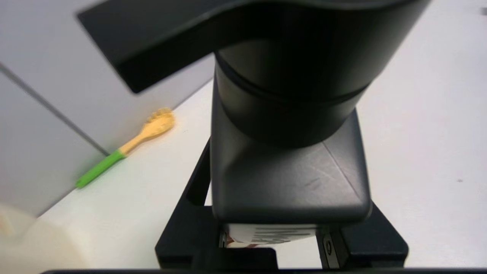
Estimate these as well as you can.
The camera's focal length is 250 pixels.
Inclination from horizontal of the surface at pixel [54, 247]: 88 deg
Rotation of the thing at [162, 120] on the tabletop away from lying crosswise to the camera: 47 deg
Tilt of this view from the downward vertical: 37 deg
